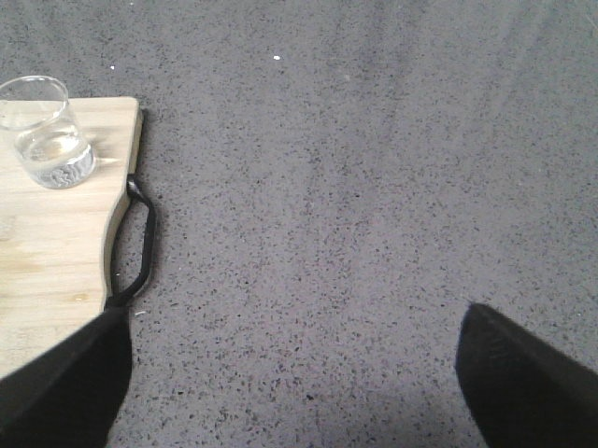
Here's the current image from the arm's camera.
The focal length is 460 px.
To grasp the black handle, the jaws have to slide left.
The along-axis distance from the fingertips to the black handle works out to 6 inches.
